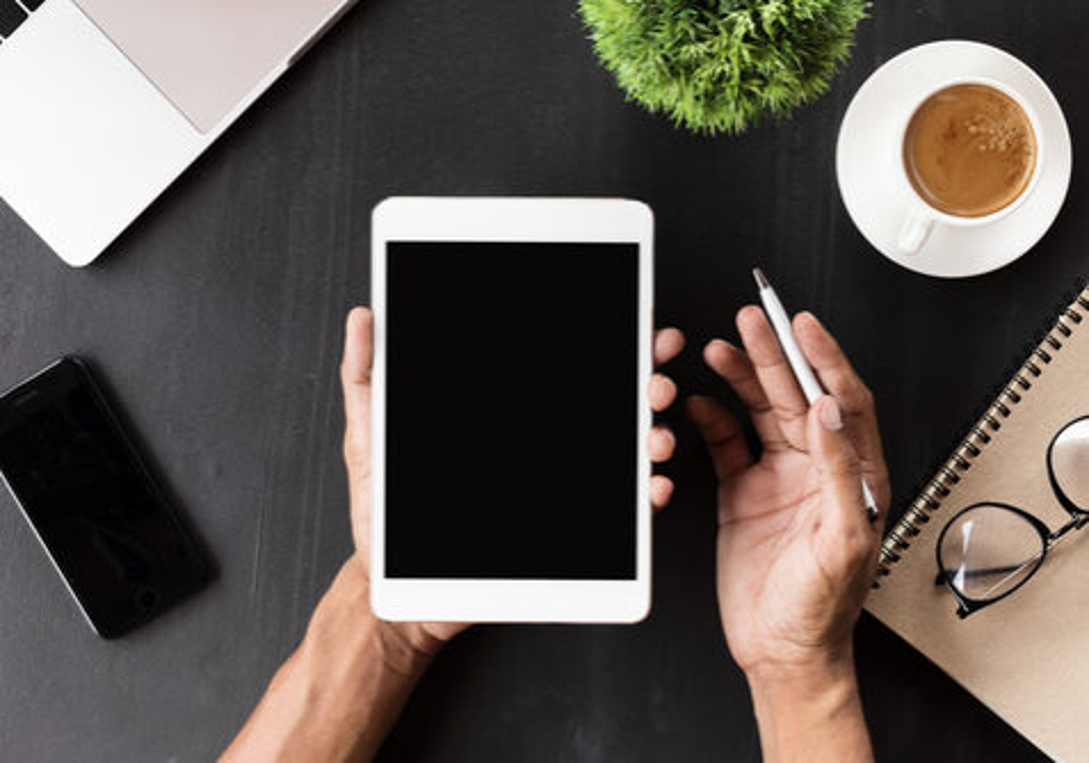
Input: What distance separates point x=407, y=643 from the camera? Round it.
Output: 0.80 metres
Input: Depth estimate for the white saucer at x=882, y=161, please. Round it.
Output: 0.76 metres
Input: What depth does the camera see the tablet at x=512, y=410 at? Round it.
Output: 0.74 metres
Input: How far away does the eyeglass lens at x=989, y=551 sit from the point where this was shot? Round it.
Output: 0.76 metres
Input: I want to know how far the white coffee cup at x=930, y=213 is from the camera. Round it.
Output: 0.73 metres
